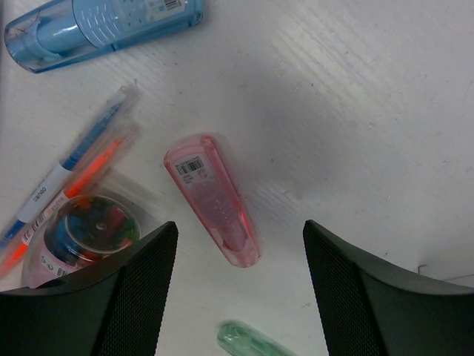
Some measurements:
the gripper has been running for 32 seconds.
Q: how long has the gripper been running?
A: it's been running for 32 seconds.
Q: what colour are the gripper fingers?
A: black
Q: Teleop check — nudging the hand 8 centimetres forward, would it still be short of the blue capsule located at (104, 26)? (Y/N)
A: N
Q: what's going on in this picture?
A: a black gripper is over a pale surface with a few see-through coloured tubes, two slim pen-like sticks and a rounded clear object on it.
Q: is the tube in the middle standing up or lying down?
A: lying down
